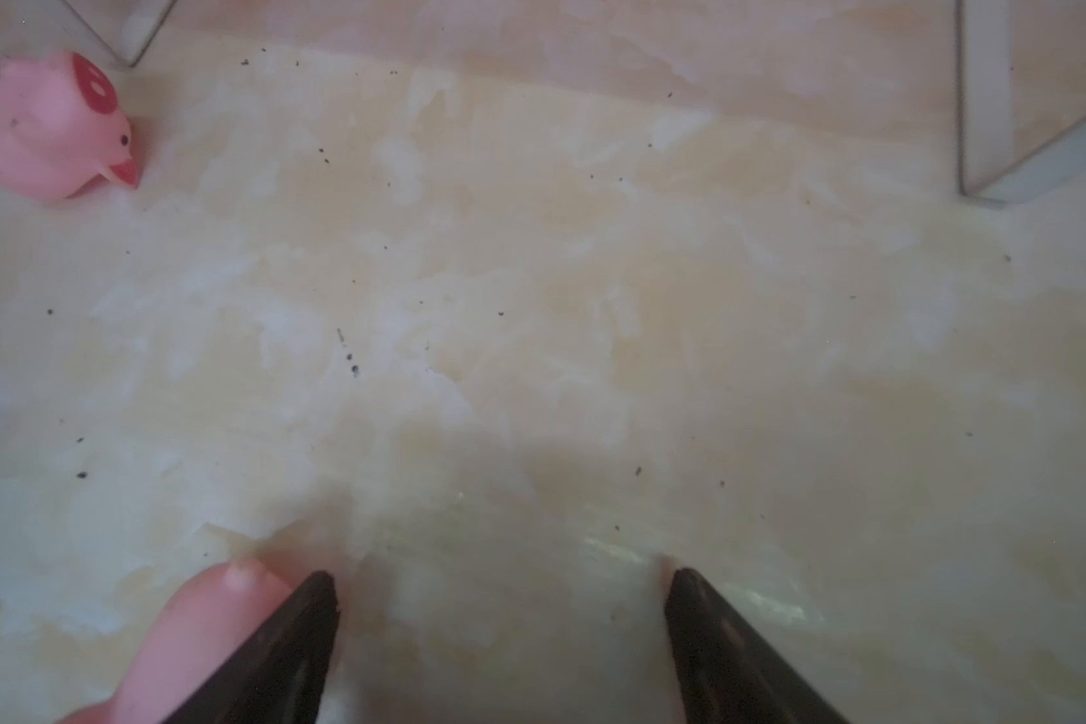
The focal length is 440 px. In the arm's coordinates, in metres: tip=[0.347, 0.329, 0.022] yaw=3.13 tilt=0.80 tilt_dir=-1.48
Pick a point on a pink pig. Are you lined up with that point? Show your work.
Pink pig: at (48, 124)
Spot straight below the gripper: (499, 586)
Error right in the picture ≈ -0.124 m
Error up in the picture ≈ 0.113 m
Picture right, in the arm's axes = (cos(yaw), sin(yaw)) = (cos(3.13), sin(3.13)) = (-1.000, 0.012)
Picture up, in the arm's axes = (-sin(yaw), cos(yaw)) = (-0.012, -1.000)
Move = error right × picture right + error up × picture up = -0.124 × (-1.000, 0.012) + 0.113 × (-0.012, -1.000) = (0.123, -0.114) m
New position = tip + move = (0.347, 0.329) + (0.123, -0.114) = (0.470, 0.215) m
Distance to move = √(0.123² + (-0.114)²) = 0.168 m
Lined up (within 0.02 m)? 0.168 ≥ 0.02, so no
